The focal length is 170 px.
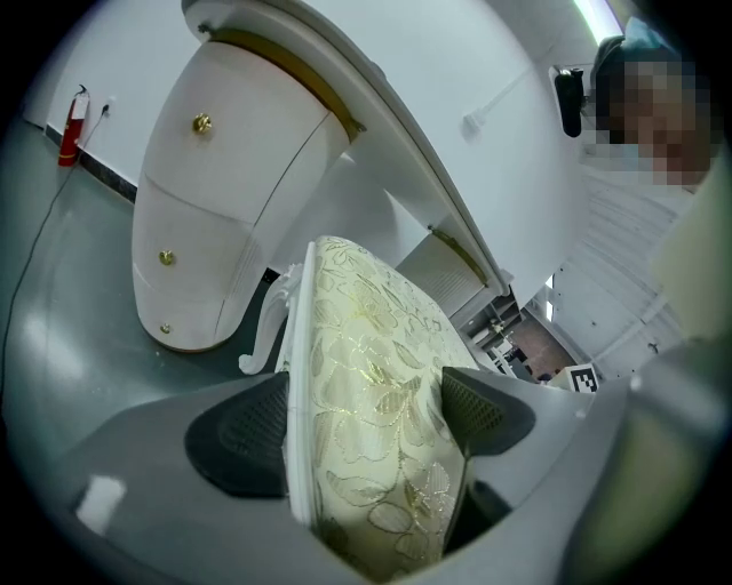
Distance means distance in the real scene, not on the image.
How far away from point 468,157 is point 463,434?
0.689 m

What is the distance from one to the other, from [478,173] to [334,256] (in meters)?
0.652

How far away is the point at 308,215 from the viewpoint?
50.1cm

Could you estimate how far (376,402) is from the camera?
0.075 m

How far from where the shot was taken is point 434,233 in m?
0.541

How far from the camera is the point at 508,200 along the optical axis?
546 mm

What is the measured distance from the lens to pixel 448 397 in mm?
79

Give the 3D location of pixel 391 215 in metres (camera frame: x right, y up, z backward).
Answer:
(0.087, 0.251, -0.543)

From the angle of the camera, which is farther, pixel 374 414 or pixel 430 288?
pixel 430 288

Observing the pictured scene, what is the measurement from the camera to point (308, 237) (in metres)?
0.544

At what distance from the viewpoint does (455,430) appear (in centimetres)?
7.1

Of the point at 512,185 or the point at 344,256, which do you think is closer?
the point at 344,256

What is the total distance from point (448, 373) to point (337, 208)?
1.756 ft

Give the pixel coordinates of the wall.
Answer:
(92, 45)

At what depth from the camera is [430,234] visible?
1.799 ft

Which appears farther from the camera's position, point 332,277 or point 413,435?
point 332,277

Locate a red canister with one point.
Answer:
(72, 126)

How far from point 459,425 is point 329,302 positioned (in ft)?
0.334

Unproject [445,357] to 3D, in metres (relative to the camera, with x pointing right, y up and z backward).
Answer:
(0.063, -0.052, -0.124)
